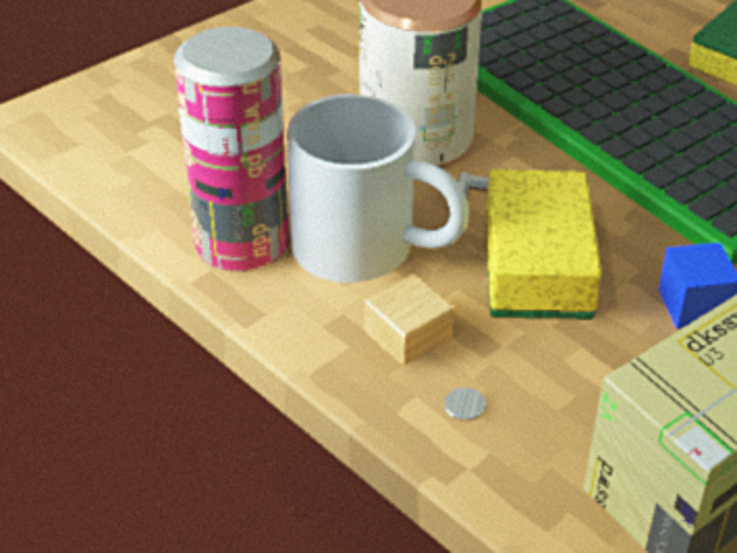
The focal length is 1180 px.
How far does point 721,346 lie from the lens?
53.6 centimetres

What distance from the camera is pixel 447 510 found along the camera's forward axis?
1.879ft

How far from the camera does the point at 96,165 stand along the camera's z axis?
0.76 m

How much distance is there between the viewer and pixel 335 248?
0.67 m

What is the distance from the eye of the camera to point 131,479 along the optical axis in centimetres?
154.8

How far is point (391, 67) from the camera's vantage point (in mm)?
708
